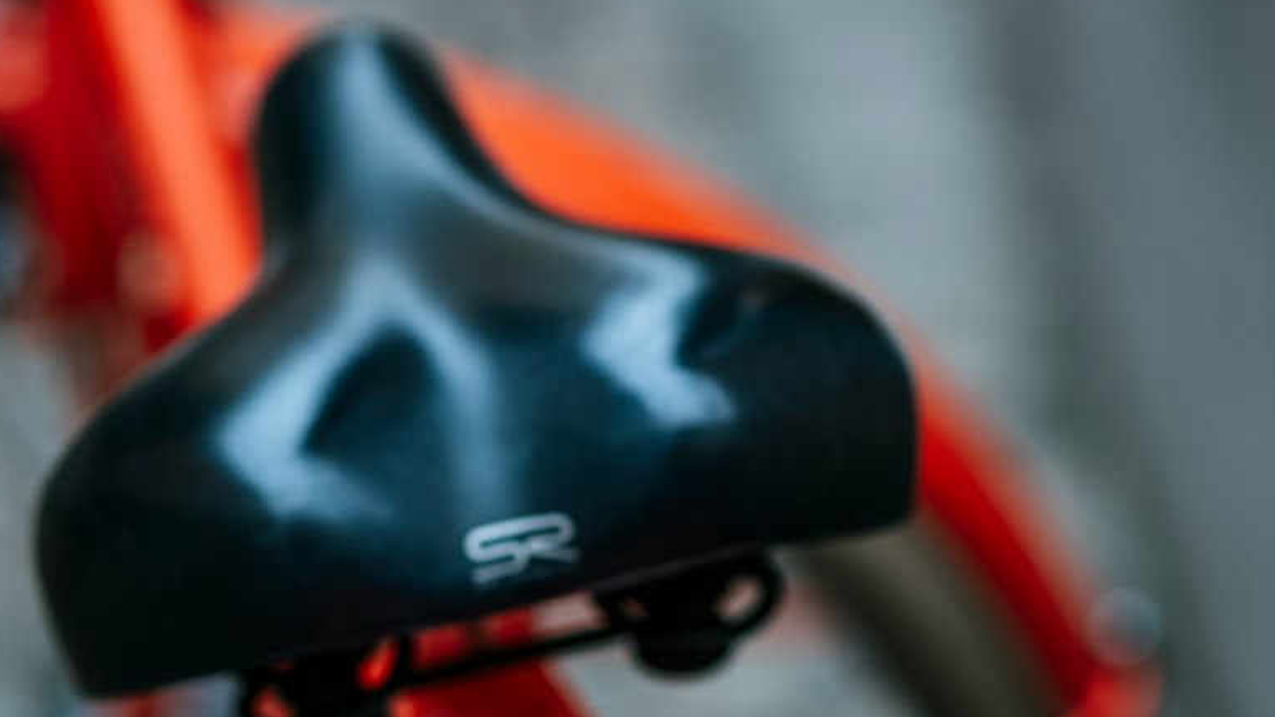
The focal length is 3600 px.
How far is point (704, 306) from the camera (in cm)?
88.8
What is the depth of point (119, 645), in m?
0.878
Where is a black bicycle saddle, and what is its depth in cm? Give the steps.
Position in the image: (446, 407)
Opposite edges: (53, 478), (881, 326)
Span in the image = √((881 − 53)² + (478 − 326)²) = 842 px
Actual span ≈ 20.5 cm
Depth = focal length × actual span / span in the image = 3600 × 20.5 / 842 = 87.6 cm
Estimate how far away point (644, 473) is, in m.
0.866
